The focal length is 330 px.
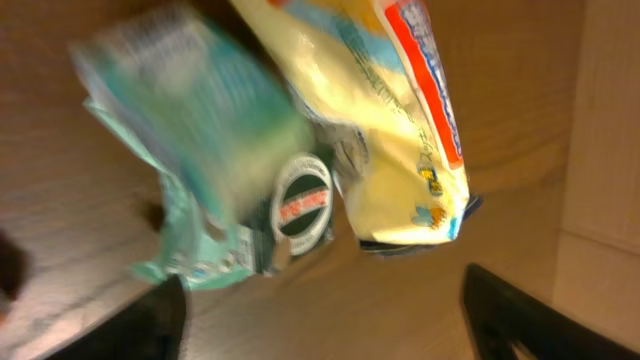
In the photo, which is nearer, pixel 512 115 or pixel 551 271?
pixel 512 115

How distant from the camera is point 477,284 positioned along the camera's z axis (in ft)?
0.29

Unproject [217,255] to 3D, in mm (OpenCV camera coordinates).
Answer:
(-50, 38, 162)

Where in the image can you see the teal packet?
(190, 130)

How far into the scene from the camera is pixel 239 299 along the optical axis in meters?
0.21

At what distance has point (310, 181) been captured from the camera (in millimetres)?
181

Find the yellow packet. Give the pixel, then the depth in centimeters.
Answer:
[380,119], 15.9 centimeters

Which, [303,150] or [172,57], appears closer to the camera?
[172,57]

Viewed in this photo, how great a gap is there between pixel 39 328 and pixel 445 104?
0.23 m

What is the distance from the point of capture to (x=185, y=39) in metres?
0.14

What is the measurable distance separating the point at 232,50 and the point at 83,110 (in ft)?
0.26

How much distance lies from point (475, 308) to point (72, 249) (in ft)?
0.62

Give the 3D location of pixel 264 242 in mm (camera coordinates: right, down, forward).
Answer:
(-26, 32, 162)

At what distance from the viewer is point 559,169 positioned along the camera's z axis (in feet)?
1.20

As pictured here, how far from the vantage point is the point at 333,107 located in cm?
16.5

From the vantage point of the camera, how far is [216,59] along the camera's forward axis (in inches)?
5.70

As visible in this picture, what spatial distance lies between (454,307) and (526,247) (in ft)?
0.39

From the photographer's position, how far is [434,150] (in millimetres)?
159

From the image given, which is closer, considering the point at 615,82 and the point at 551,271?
the point at 615,82
